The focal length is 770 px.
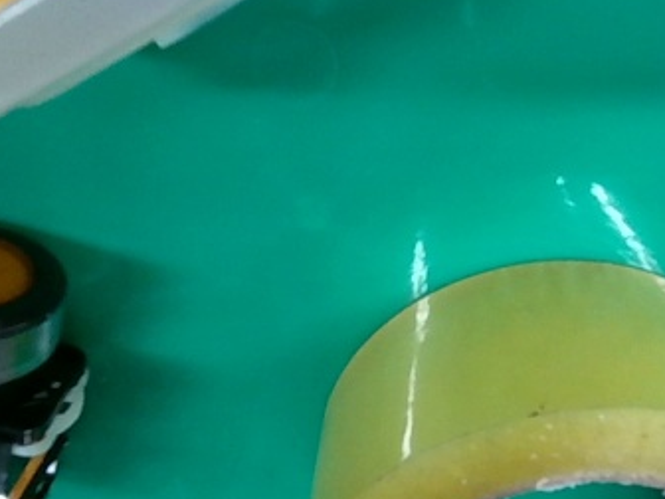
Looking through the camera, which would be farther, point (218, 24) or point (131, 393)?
point (131, 393)

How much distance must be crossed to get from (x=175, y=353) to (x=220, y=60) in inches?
2.61

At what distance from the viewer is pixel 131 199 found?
0.157 metres

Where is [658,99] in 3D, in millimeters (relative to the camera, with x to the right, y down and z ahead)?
(60, -28, 138)

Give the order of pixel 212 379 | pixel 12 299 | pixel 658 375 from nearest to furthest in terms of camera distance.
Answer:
pixel 658 375, pixel 12 299, pixel 212 379

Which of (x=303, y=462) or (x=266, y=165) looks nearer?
(x=266, y=165)

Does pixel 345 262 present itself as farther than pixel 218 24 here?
Yes

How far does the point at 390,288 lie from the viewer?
0.531 ft

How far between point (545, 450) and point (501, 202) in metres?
0.052

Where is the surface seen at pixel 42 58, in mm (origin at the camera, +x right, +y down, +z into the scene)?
(-34, -22, 97)

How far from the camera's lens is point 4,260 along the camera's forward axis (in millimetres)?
153

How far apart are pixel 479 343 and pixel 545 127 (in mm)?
43

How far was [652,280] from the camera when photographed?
0.153 metres

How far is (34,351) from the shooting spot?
149 mm

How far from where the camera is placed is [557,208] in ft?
0.494

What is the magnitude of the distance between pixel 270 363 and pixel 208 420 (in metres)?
0.023

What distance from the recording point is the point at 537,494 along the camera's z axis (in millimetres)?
188

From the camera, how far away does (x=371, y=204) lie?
0.503 feet

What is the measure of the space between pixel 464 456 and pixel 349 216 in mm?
55

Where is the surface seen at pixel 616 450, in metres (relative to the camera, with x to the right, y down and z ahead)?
(0.046, 0.033, 0.119)

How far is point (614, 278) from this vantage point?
0.150 meters

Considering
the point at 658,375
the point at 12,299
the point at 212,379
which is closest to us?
the point at 658,375

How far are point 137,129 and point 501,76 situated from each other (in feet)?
0.224
